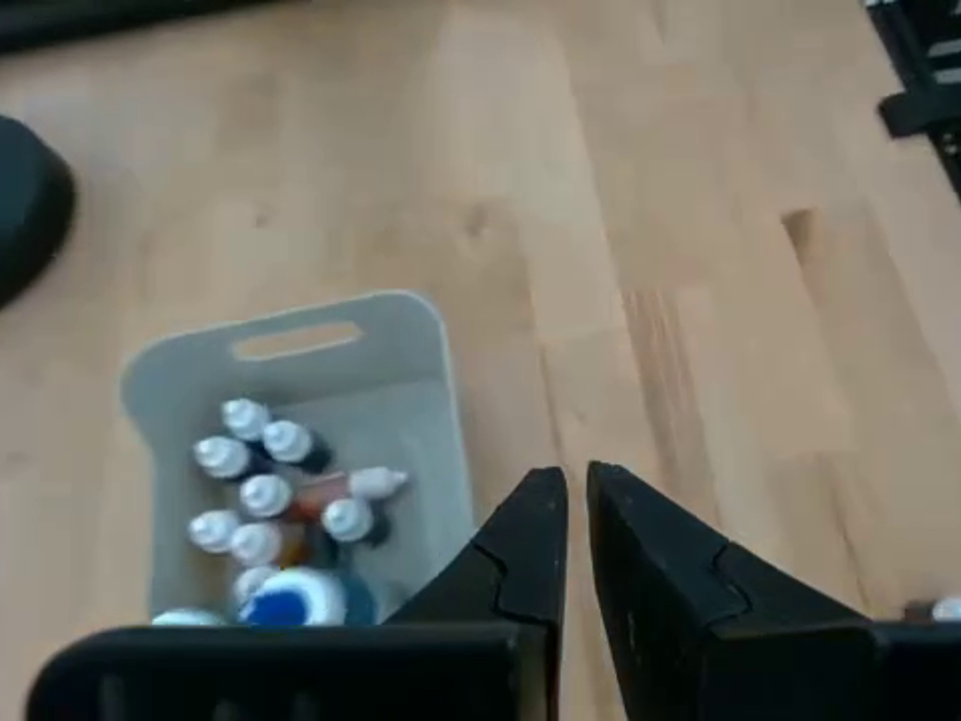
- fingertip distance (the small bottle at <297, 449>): 20.9 centimetres
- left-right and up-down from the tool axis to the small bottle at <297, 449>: 10.6 centimetres to the left, 7.8 centimetres down
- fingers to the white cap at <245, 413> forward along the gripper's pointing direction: 16.1 centimetres
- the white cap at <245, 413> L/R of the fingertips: Left
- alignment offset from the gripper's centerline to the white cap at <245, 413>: 12.6 centimetres to the left, 5.9 centimetres down
